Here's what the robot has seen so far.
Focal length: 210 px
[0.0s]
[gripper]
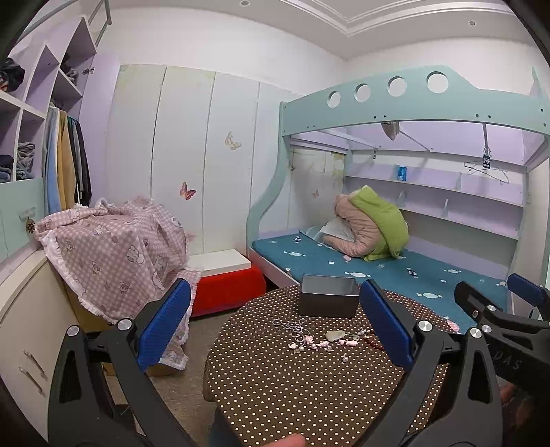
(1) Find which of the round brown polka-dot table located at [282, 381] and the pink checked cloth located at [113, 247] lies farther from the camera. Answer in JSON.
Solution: {"answer": "pink checked cloth"}
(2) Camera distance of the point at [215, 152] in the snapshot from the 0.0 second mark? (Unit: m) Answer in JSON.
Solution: {"answer_m": 1.49}
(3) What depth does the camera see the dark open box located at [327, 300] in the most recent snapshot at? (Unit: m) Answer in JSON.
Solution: {"answer_m": 0.45}
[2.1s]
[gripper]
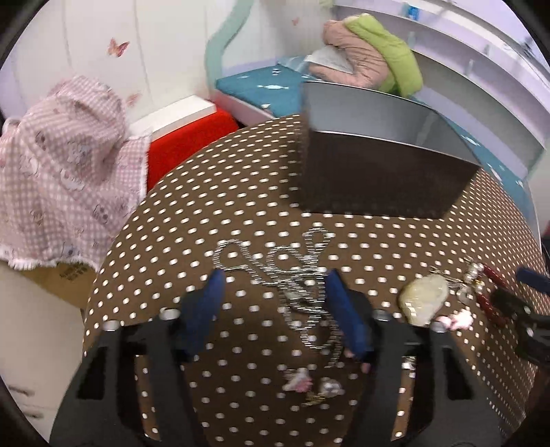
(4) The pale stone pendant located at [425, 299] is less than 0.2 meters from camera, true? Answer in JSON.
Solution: {"answer": true}
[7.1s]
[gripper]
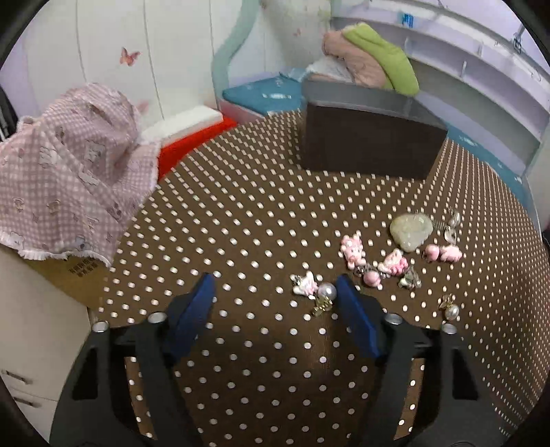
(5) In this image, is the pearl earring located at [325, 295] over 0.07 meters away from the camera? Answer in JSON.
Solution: {"answer": true}
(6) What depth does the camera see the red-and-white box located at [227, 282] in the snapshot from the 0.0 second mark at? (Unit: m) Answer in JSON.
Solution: {"answer_m": 1.37}
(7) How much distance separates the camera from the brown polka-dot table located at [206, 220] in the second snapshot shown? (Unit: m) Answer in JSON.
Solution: {"answer_m": 0.15}
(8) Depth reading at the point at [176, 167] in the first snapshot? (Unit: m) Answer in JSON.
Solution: {"answer_m": 1.36}
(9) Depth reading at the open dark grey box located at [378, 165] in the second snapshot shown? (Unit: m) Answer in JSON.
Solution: {"answer_m": 0.11}
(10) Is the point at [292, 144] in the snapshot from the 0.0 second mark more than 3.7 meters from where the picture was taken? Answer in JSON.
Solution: {"answer": false}
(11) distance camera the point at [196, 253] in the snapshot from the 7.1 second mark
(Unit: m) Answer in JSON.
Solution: {"answer_m": 0.14}
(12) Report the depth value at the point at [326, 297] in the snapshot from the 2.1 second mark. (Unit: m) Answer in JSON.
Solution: {"answer_m": 0.10}
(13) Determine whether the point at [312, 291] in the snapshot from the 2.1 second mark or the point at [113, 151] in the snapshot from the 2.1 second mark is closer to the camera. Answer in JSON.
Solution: {"answer": "point at [312, 291] in the snapshot from the 2.1 second mark"}
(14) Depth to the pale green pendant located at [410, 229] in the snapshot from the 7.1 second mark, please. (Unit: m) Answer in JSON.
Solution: {"answer_m": 0.14}
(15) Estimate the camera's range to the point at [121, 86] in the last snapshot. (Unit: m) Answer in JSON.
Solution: {"answer_m": 0.76}
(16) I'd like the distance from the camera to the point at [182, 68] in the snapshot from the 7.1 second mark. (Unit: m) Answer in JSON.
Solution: {"answer_m": 0.94}
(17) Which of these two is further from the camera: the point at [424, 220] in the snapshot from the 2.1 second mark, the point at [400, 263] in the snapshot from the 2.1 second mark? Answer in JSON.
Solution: {"answer": "point at [424, 220] in the snapshot from the 2.1 second mark"}
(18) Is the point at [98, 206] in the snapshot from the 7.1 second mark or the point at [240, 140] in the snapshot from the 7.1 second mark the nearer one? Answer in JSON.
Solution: {"answer": "point at [240, 140] in the snapshot from the 7.1 second mark"}
